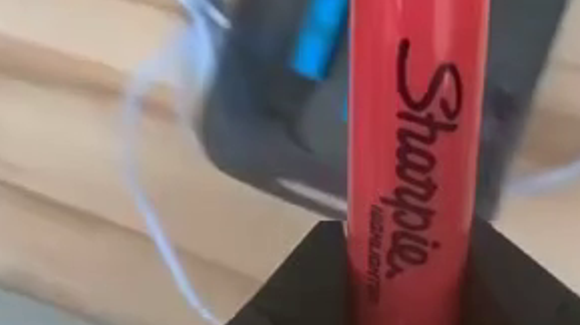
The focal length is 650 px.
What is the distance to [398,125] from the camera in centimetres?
8.1

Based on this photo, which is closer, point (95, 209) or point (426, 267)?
point (426, 267)

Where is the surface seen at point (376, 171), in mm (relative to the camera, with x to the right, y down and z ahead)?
(11, 1, 82)

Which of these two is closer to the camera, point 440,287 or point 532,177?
point 440,287

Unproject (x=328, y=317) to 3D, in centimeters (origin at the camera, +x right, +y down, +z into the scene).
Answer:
(0.4, 1.7, 7.1)

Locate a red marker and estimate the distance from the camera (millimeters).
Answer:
(422, 73), 79 millimeters

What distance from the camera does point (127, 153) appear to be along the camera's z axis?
0.410 m

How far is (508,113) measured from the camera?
309mm

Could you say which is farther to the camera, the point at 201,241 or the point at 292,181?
the point at 201,241

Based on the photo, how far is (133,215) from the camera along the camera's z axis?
41.1 cm

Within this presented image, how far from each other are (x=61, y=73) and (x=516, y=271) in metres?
0.392

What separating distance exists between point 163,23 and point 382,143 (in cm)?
33.9

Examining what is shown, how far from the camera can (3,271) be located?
44.9cm

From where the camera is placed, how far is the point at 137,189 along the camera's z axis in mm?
409

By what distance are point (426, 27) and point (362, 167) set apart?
0.019 metres

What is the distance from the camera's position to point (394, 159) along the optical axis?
0.082 meters

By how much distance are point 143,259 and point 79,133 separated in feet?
0.299

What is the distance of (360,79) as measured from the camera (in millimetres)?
81
